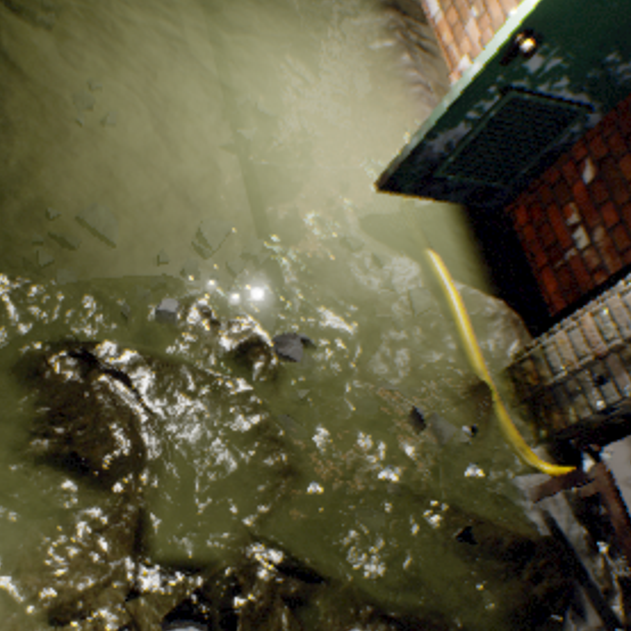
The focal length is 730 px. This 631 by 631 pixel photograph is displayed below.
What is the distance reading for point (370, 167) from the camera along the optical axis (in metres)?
5.29

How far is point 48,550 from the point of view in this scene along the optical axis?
262 centimetres

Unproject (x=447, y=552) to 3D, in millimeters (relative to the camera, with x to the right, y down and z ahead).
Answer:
(633, 1186, 3677)

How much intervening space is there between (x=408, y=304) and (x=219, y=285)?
1.19 m

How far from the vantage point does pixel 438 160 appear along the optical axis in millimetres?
4708

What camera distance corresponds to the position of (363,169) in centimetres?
528

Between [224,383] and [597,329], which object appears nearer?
[224,383]

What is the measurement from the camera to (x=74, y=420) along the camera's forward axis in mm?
2862

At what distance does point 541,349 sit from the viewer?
4.33 m

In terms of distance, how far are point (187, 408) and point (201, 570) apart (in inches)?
30.4

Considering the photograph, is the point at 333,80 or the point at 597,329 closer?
the point at 597,329

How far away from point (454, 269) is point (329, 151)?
3.91 feet

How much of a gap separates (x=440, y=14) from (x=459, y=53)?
1.37 ft

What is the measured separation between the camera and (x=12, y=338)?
319cm

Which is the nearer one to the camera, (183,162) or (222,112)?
(183,162)

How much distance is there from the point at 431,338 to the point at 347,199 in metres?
1.12

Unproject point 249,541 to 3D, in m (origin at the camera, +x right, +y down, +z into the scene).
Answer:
(-0.29, 0.99, 3.08)

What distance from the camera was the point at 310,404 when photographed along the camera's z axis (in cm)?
398

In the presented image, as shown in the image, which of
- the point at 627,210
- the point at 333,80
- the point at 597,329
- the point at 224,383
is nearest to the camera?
the point at 224,383

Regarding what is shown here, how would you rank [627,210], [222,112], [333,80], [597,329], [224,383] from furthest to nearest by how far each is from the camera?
[333,80] > [222,112] > [627,210] > [597,329] > [224,383]

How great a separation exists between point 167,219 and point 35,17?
168 centimetres

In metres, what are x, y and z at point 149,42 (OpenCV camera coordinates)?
(-1.20, -1.87, 5.28)

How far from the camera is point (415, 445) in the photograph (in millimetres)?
4140
